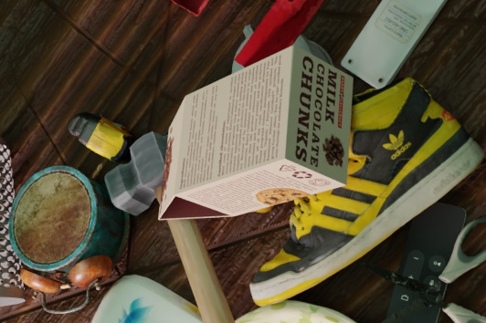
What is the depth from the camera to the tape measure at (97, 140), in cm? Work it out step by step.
Edge pixels: (70, 121), (128, 150)
Real size across the line of sight ≈ 6.9 cm
Apparent size = √((128 - 70)² + (150 - 121)²) = 65 px
Focal length ≈ 840 px
Distance from the camera = focal length · real size / apparent size = 840 · 6.9 / 65 = 89.2 cm
